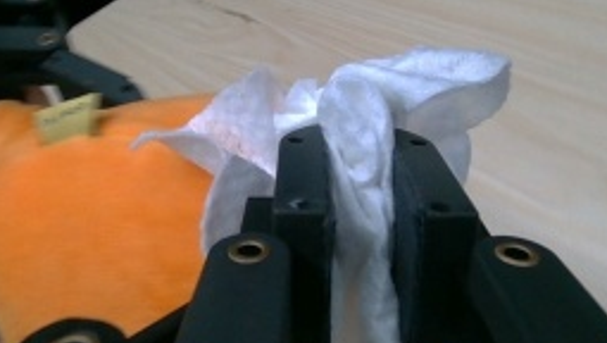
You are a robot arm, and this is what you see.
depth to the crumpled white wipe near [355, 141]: 3.7 in
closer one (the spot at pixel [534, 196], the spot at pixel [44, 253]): the spot at pixel [44, 253]
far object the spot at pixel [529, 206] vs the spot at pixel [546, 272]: the spot at pixel [529, 206]
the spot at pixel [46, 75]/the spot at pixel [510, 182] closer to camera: the spot at pixel [46, 75]
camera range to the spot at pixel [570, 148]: 8.4 in
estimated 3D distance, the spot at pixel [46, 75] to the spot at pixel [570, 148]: 7.9 in
